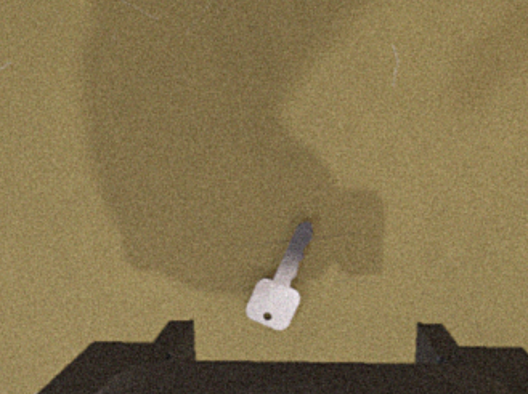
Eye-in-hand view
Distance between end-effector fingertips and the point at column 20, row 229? 145 mm
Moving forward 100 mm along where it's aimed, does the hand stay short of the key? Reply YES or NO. NO
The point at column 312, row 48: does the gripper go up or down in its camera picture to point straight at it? up
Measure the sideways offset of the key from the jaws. left: 11 mm
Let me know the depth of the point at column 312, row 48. 191 mm
